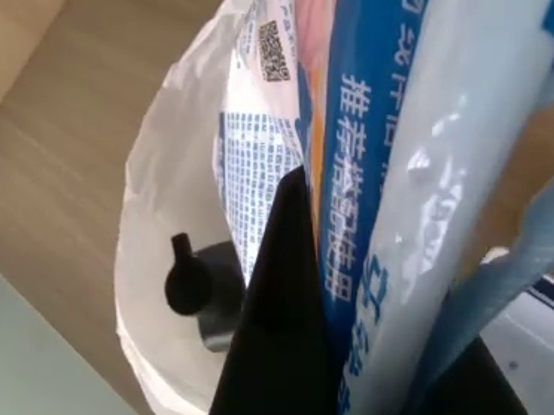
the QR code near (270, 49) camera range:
0.127 m
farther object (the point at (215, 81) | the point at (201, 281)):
The point at (215, 81)
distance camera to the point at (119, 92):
0.504 m
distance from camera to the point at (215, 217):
0.395 m
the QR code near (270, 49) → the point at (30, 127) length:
0.495 m
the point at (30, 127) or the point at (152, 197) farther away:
The point at (30, 127)
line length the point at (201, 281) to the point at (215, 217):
0.133 m
